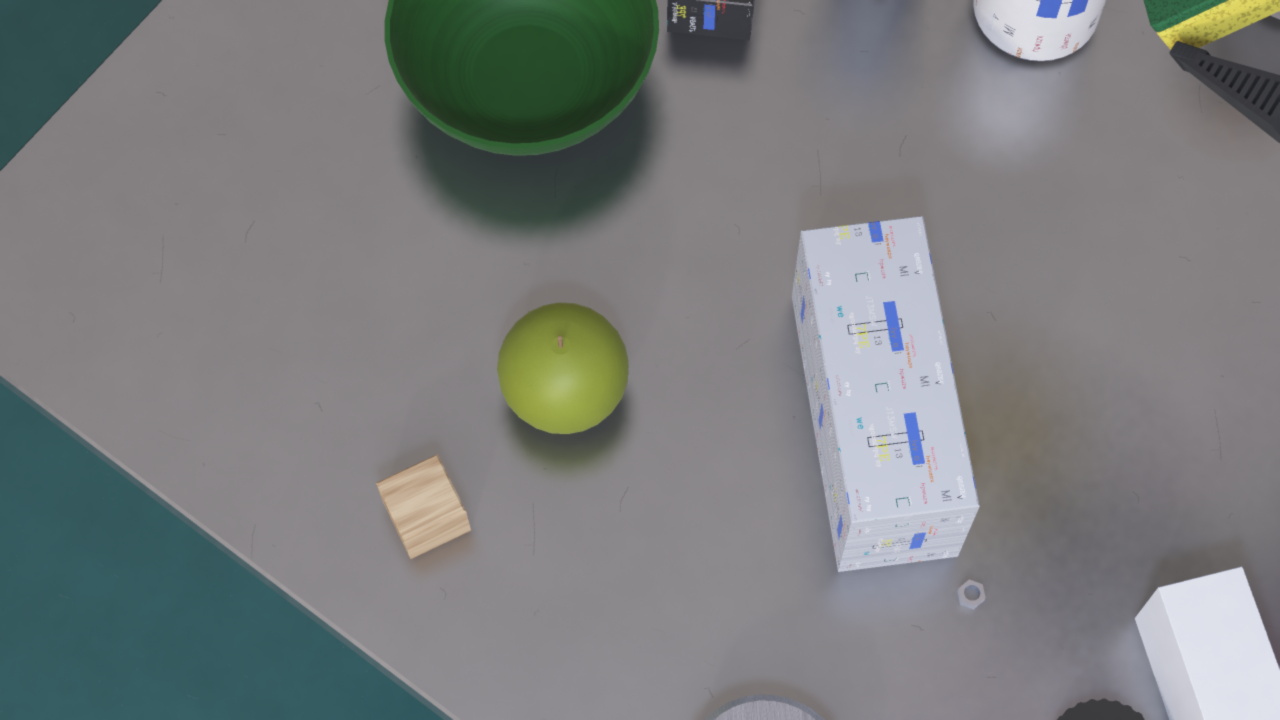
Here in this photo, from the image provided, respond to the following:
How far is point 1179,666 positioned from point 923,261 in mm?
242

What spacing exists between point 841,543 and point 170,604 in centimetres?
98.8

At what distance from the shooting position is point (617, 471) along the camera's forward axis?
1.217 m

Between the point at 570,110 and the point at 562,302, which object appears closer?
the point at 562,302

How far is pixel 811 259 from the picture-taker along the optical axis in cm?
116.4

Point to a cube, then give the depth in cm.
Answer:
(424, 506), 117.3 cm

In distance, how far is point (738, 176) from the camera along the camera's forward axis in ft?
4.203

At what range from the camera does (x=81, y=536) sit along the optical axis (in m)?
2.018

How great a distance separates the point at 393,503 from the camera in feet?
3.850

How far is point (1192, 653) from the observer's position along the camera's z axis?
111.5cm

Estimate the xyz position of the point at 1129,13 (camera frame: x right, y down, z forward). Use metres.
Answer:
(0.288, -0.204, 1.318)

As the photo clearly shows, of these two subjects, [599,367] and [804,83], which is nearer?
[599,367]

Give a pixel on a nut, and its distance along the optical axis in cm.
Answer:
[972, 586], 118.7 cm

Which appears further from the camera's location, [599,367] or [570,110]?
[570,110]

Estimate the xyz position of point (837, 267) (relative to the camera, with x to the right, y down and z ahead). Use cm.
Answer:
(10.2, -4.8, 116.2)

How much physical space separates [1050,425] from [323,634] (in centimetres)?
93.4

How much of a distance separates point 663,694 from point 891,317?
229 millimetres

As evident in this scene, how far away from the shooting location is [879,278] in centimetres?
116.0

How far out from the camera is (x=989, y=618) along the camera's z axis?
118.5cm
